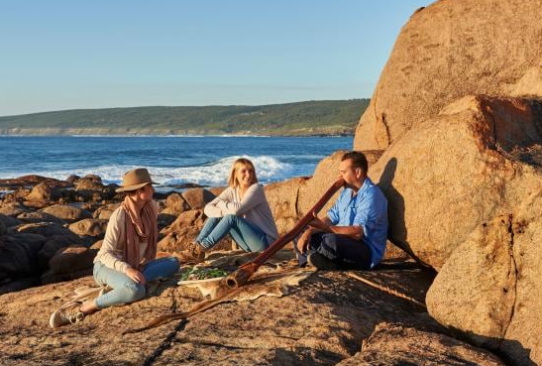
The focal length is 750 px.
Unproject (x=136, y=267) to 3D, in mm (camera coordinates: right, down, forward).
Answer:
(-1316, 822, 7357)

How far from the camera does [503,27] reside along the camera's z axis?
31.8ft

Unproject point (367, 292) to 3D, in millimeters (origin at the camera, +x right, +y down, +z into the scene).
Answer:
(884, 1003, 6941)

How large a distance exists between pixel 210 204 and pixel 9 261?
602 centimetres

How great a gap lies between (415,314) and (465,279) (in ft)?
2.31

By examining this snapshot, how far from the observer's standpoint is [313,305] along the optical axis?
631cm

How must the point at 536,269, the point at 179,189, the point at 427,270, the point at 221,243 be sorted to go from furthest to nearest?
the point at 179,189 > the point at 221,243 > the point at 427,270 > the point at 536,269

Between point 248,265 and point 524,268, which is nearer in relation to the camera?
point 524,268

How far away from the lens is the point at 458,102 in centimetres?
766

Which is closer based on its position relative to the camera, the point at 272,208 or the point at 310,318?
the point at 310,318

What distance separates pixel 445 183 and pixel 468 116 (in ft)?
2.22

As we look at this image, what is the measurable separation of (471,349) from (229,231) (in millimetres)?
3988

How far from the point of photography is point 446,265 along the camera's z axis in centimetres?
633

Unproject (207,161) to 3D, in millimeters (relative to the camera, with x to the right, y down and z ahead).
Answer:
(-5389, -1851, 63980)

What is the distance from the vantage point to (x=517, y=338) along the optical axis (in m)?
5.51

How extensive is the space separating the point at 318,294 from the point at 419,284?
1315mm

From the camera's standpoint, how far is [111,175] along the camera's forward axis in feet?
157

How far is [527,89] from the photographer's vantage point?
27.1 feet

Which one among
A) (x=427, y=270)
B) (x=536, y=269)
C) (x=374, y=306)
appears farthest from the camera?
(x=427, y=270)

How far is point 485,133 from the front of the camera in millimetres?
7123

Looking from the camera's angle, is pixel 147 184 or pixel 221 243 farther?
pixel 221 243

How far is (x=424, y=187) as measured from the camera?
291 inches

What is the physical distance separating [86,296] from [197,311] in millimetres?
1329
